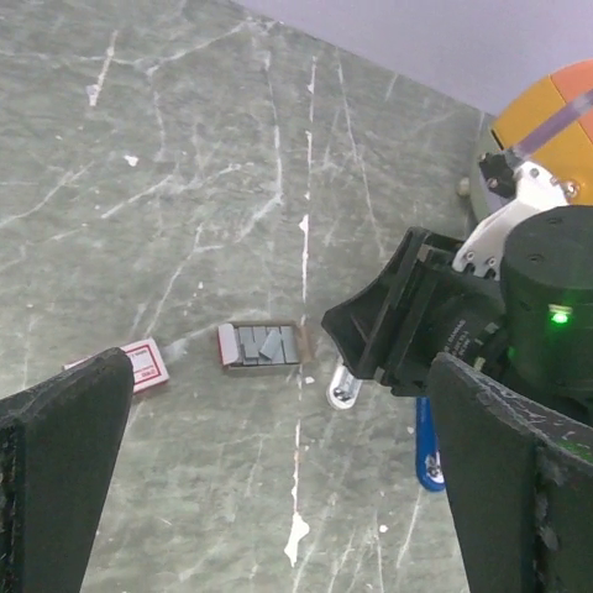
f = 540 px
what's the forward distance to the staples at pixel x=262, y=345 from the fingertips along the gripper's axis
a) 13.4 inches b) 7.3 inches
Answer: b) 7.3 inches
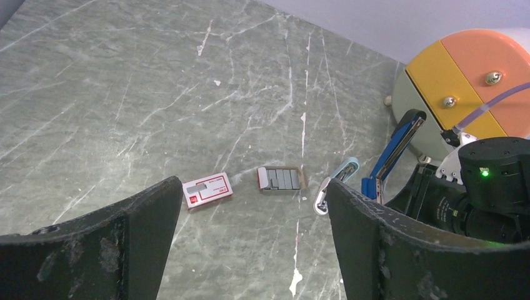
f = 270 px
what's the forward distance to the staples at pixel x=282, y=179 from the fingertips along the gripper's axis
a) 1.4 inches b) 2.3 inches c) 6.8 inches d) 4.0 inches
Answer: c) 6.8 inches
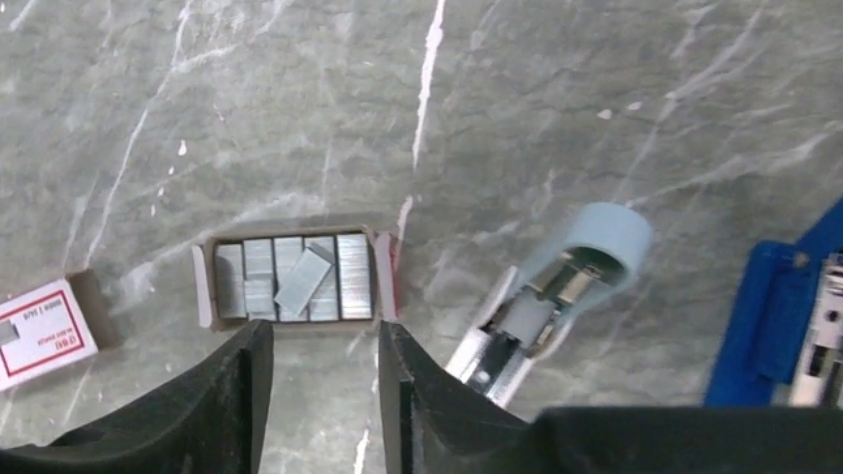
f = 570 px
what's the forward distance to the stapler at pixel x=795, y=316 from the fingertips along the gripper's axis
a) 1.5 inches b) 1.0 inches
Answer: b) 1.0 inches
